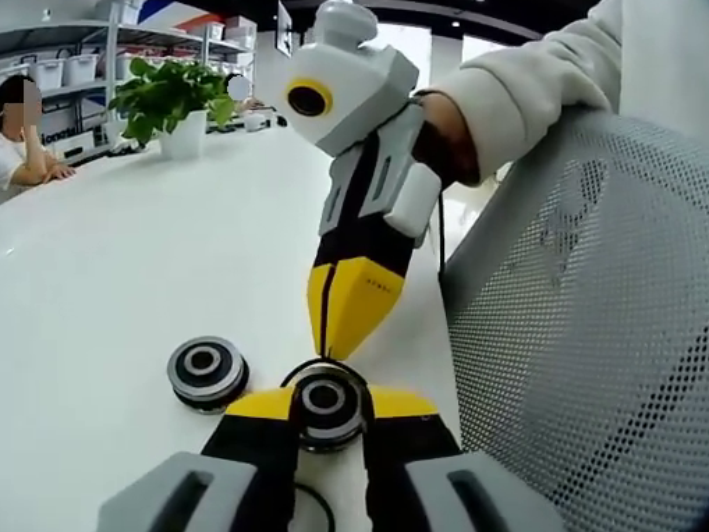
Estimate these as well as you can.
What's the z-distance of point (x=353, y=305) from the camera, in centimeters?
12.6 cm
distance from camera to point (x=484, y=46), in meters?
4.016 m
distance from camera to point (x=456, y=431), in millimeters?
130 mm
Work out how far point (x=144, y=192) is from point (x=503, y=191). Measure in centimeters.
54.5 cm
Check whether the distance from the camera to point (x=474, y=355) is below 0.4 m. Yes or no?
yes
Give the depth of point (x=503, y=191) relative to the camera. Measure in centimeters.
22.7 cm
